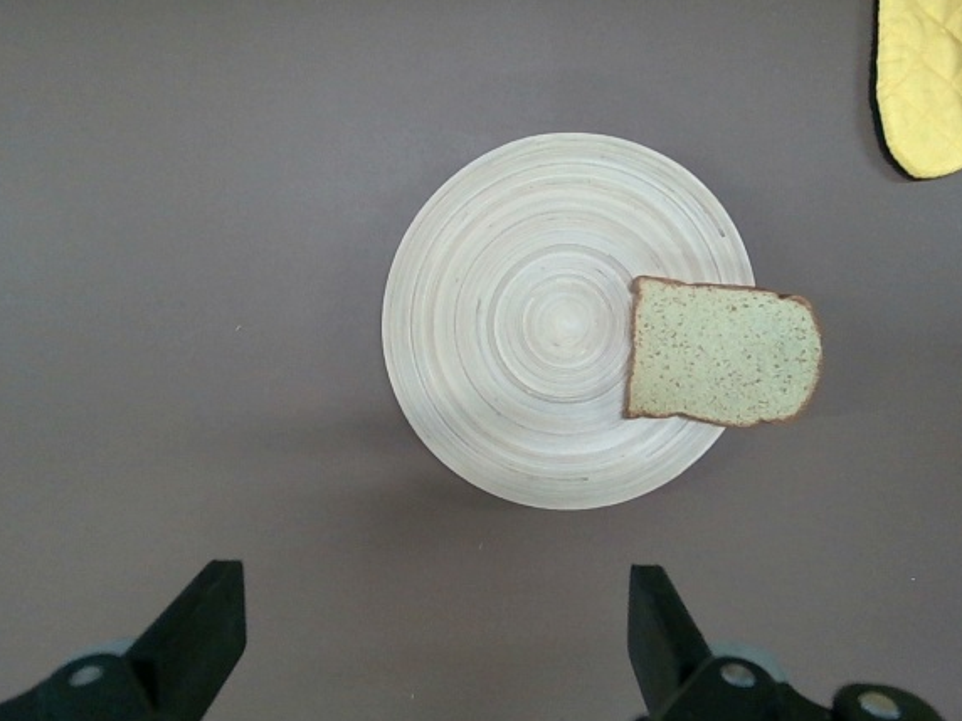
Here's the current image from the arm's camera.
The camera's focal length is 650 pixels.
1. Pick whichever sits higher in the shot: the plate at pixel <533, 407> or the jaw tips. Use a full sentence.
The plate at pixel <533, 407> is higher in the shot.
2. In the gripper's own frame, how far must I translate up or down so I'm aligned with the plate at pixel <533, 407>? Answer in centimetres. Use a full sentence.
The up/down move of the end effector in its own frame that lines it up with the plate at pixel <533, 407> is 3.6 centimeters down.
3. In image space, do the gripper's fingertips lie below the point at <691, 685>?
No.
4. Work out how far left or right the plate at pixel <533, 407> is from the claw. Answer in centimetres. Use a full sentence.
Measured left/right from the fingertips, the plate at pixel <533, 407> sits 5.4 centimeters right.
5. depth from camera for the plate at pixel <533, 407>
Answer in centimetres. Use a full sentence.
From the lens, the plate at pixel <533, 407> is about 54.5 centimeters away.
